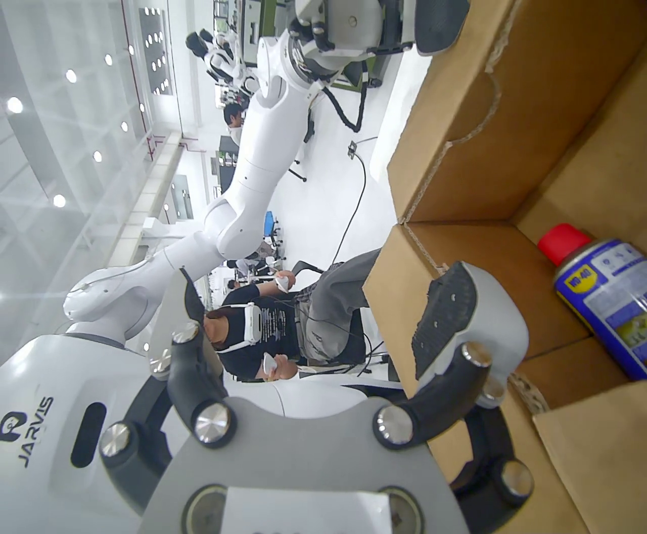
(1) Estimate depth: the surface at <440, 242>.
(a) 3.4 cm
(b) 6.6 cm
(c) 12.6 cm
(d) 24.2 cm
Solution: (d) 24.2 cm
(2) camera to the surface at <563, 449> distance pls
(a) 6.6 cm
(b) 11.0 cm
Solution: (b) 11.0 cm
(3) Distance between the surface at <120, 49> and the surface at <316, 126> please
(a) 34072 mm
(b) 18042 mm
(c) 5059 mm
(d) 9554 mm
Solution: (c) 5059 mm
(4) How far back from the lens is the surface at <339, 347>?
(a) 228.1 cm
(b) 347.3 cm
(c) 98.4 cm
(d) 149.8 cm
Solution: (c) 98.4 cm
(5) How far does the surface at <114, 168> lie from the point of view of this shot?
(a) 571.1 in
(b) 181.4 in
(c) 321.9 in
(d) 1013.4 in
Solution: (b) 181.4 in
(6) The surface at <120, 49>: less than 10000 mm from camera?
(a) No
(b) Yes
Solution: (b) Yes
